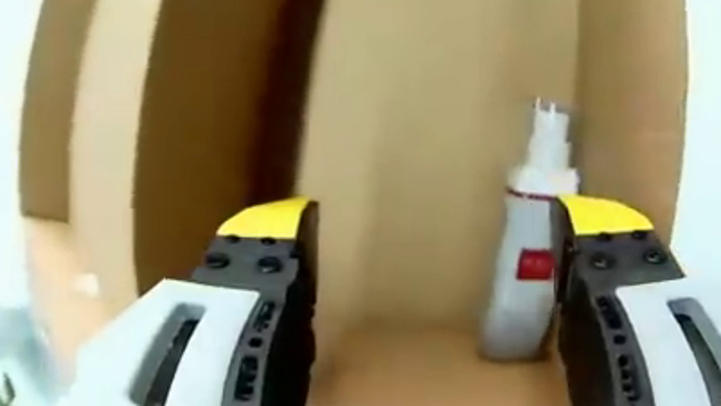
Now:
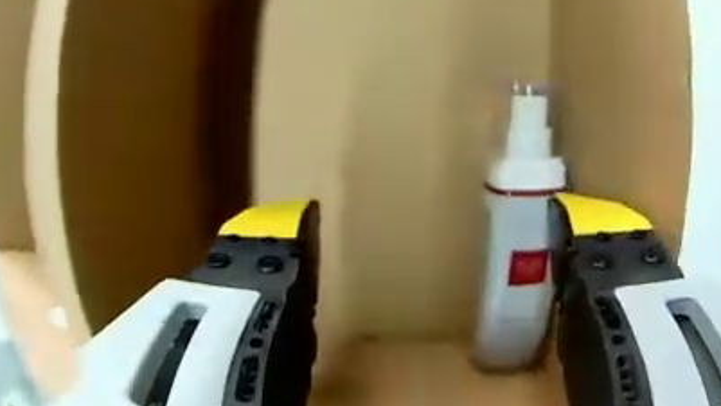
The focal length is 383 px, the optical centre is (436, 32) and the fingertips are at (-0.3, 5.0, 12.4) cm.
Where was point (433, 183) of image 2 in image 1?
[459, 185]
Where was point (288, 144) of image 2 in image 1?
[333, 143]
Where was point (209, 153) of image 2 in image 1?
[259, 146]
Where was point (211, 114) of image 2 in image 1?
[265, 111]
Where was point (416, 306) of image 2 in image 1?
[432, 296]
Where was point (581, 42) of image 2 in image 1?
[600, 66]
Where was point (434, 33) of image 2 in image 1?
[471, 51]
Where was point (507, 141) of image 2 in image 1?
[529, 150]
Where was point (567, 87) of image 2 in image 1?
[587, 107]
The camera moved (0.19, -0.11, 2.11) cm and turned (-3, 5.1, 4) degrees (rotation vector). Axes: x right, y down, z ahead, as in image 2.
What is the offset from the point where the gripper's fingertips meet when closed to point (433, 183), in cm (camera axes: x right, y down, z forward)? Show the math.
In image 1: (459, 185)
Lens distortion: small
With the camera's turn undone = (459, 185) rotated by (3, -5.1, -4) degrees = (434, 161)
Shift in y = 161 − 183 = -22 px
Pixels from centre = 161 − 32 = 129 px
Depth = (focal length × move down − pixels from centre × move ahead) / shift = (383 × (-0.11) − 129 × 2.11) / (-22) = (-42.13 − 272.19) / (-22) = -314.32 / (-22) = 14.3 cm
Right of the camera ≈ -0.1 cm
Down from the camera ≈ 6.0 cm
From the fingertips = (right, down, depth) − fingertips = (-0.1, 6.0, 14.3) − (-0.3, 5.0, 12.4) = (0.2, 1.0, 1.9) cm
Is that point where the fingertips would close? no
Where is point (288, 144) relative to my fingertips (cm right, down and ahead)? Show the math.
In image 1: (333, 143)
Lens distortion: too large to triangulate
Depth ≈ 14.6 cm
Right of the camera ≈ -6.2 cm
Down from the camera ≈ 4.7 cm
From the fingertips = (right, down, depth) − fingertips = (-6.2, 4.7, 14.6) − (-0.3, 5.0, 12.4) = (-5.9, -0.3, 2.2) cm
Is that point where the fingertips would close? no
